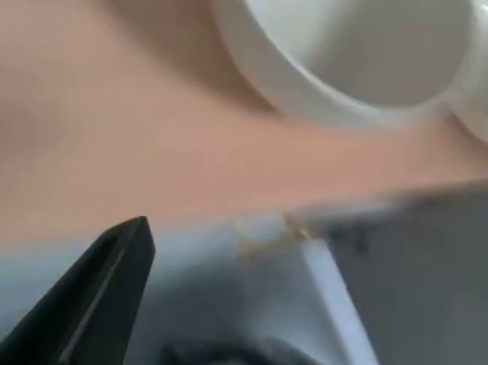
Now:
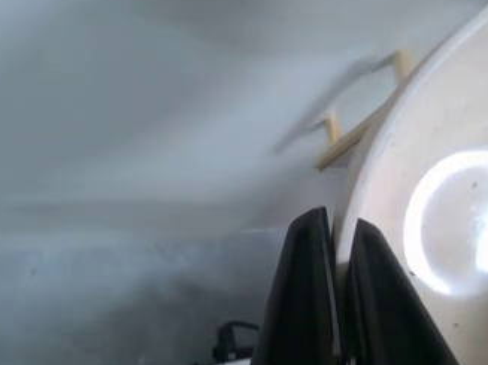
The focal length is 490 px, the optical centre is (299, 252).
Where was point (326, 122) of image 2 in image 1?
[241, 235]
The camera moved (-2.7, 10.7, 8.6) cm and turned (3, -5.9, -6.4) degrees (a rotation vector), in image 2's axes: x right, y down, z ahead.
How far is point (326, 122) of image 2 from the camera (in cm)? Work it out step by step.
Match in image 1: (241, 235)
Lens distortion: small
Corrected for the turn = (241, 235) rotated by (-3, 5.9, 6.4) degrees = (292, 257)
Shift in y = 257 - 122 = 135 px
Pixels from centre = 257 - 252 = 5 px
Depth = (focal length * move down - pixels from centre * move ahead) / shift = (490 * 10.7 - 5 * 8.6) / 135 = (5243 - 43) / 135 = 5200 / 135 = 38.5 cm
